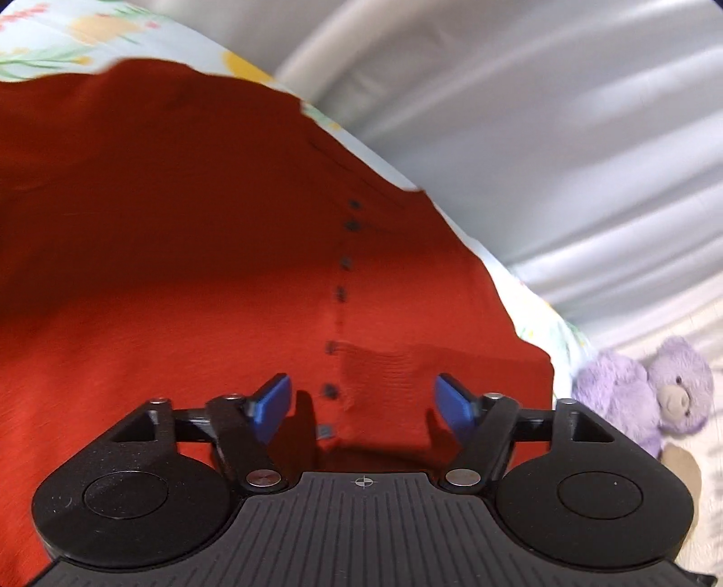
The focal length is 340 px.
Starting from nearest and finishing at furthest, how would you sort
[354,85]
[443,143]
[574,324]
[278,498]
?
1. [278,498]
2. [354,85]
3. [443,143]
4. [574,324]

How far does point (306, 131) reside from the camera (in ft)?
0.808

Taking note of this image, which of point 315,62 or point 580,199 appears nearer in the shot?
point 315,62

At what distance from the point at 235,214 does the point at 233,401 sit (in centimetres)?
12.1

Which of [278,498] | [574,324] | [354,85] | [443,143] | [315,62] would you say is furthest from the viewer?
[574,324]

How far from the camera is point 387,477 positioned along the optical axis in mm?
62

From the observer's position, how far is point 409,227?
305mm

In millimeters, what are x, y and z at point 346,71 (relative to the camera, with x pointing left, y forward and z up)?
(18, 270, 219)

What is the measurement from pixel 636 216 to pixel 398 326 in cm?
46.2

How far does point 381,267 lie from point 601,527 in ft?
0.743

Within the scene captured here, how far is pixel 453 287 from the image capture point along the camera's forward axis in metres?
0.316

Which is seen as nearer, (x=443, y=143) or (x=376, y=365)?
(x=376, y=365)

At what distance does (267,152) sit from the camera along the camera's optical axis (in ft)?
0.703

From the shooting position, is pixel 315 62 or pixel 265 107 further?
pixel 315 62

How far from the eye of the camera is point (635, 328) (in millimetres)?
617

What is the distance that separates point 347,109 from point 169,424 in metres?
0.358

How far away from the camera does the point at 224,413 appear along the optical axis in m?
0.088

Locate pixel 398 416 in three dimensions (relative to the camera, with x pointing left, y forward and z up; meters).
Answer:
(-0.021, 0.204, -0.073)

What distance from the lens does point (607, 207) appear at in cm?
39.6

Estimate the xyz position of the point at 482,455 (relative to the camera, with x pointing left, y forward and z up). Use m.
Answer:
(-0.027, 0.068, -0.036)

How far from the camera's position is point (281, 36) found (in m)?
0.248

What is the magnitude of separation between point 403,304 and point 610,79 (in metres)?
0.349

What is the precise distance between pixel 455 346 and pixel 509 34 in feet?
1.037
